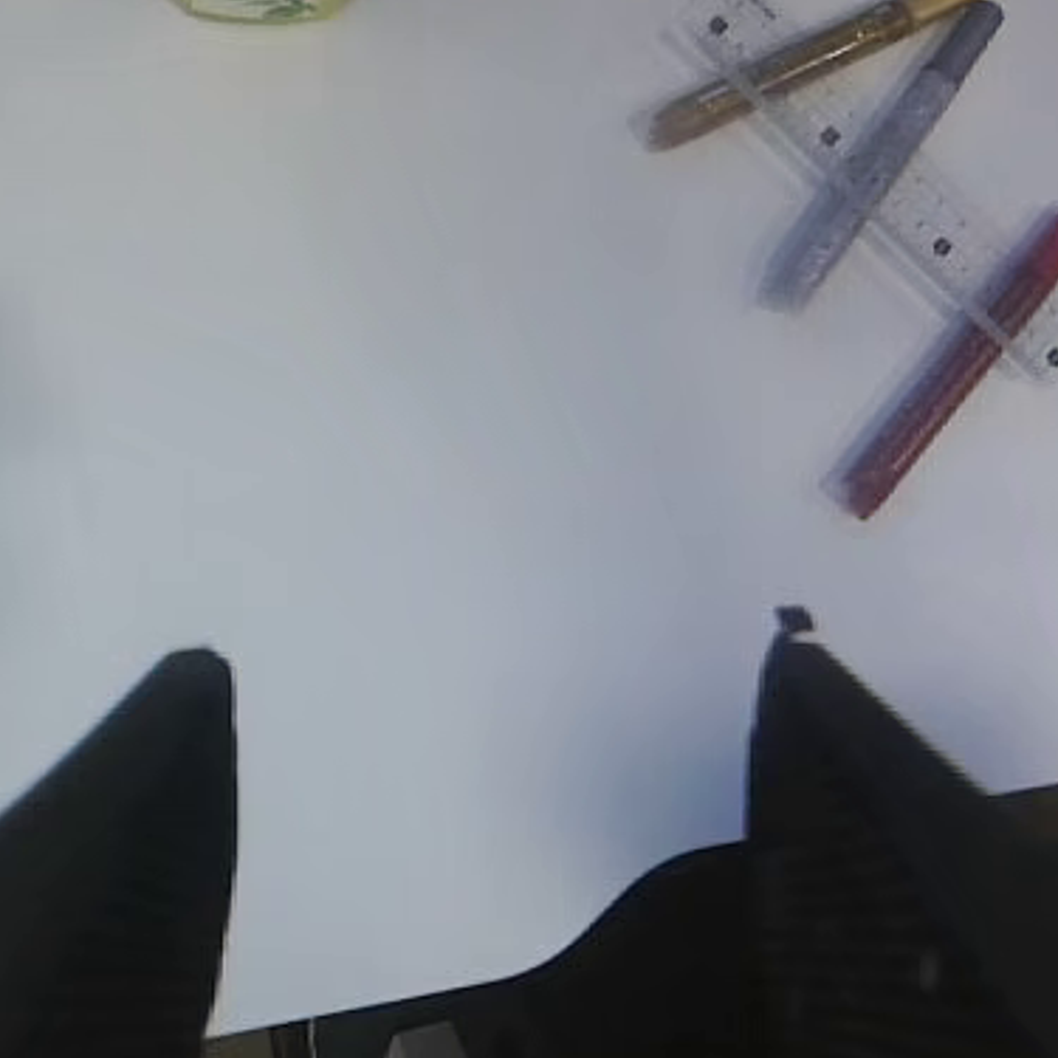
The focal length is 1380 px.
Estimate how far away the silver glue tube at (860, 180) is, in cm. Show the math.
Actual size ≈ 13.0 cm
Endpoints: (771, 307), (989, 1)
Size in the image = √((989 − 771)² + (307 − 1)²) = 376 px
Distance from the camera = focal length × actual size / size in the image = 1380 × 13.0 / 376 = 47.7 cm
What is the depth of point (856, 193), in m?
0.450
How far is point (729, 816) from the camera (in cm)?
41.6
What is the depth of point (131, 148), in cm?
42.0
